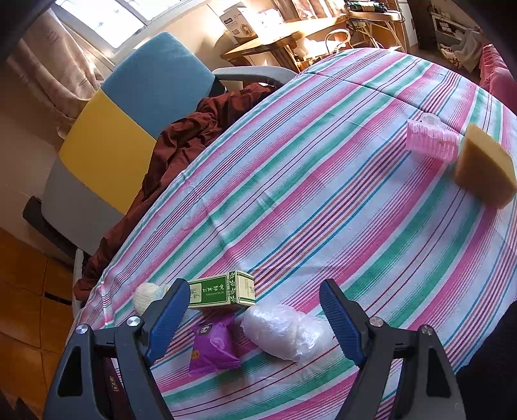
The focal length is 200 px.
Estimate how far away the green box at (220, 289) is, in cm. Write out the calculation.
Physical size ~ 3.0 cm
Edge pixels: (220, 274), (222, 306)
Apparent size = sqrt((222 - 220)**2 + (306 - 274)**2) = 32 px
Distance from the camera = focal length * physical size / apparent size = 200 * 3.0 / 32 = 18.8 cm
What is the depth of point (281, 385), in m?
0.134
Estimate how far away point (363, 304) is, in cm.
13.5
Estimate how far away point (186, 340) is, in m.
0.202
